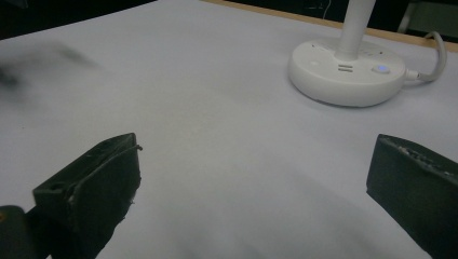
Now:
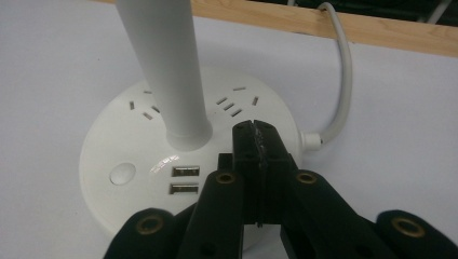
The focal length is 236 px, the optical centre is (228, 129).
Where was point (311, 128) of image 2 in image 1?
[410, 81]
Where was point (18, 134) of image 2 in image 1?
[240, 58]
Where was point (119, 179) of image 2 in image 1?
[313, 63]
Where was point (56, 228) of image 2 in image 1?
[268, 88]
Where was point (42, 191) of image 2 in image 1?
[258, 77]
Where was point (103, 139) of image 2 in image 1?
[301, 53]
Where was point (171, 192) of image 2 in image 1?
[338, 70]
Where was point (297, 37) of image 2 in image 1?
[406, 44]
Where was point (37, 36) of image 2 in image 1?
[236, 25]
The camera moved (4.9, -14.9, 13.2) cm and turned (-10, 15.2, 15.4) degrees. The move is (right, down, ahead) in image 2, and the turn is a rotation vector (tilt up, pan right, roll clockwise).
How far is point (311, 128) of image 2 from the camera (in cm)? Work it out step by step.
In image 1: (410, 81)
Lens distortion: small
With the camera's turn undone = (410, 81) rotated by (10, -15.2, -15.4) degrees = (312, 11)
Parallax in y = 11 - 128 = -117 px
Pixels from centre = 11 - 129 = -118 px
Depth = (focal length * move down - pixels from centre * move ahead) / parallax = (236 * (-14.9) - (-118) * 13.2) / (-117) = (-3516.4 - (-1557.6)) / (-117) = -1958.8 / (-117) = 16.7 cm
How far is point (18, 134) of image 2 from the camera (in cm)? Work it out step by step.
In image 1: (240, 58)
Lens distortion: small
With the camera's turn undone = (240, 58) rotated by (10, -15.2, -15.4) degrees = (148, 15)
Parallax in x = 148 - 18 = 130 px
Pixels from centre = 148 - 228 = -80 px
Depth = (focal length * move right - pixels from centre * move ahead) / parallax = (236 * 4.9 - (-80) * 13.2) / 130 = (1156.4 - (-1056)) / 130 = 2212.4 / 130 = 17.0 cm
